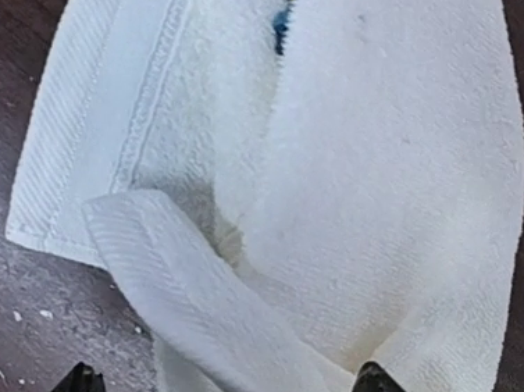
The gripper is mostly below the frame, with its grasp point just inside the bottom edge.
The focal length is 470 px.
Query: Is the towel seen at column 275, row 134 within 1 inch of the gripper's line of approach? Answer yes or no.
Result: No
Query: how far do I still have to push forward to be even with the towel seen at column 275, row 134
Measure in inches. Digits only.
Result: 1.9
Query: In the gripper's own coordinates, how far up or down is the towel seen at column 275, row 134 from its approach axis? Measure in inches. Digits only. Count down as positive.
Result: -1.5
